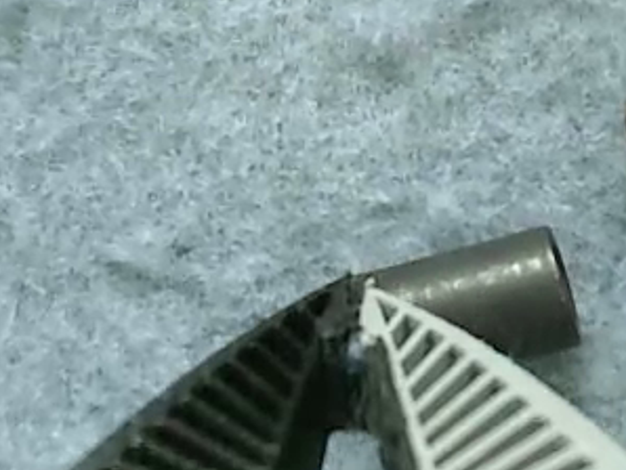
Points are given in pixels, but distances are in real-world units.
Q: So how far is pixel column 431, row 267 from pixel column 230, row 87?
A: Roughly 5.2 centimeters in a straight line.
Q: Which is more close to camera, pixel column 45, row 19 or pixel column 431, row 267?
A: That would be pixel column 431, row 267.
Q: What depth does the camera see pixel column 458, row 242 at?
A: 14.9 centimeters.
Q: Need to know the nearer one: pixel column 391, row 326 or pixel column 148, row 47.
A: It's pixel column 391, row 326.
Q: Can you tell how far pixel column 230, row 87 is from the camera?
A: It's about 16.6 centimeters away.
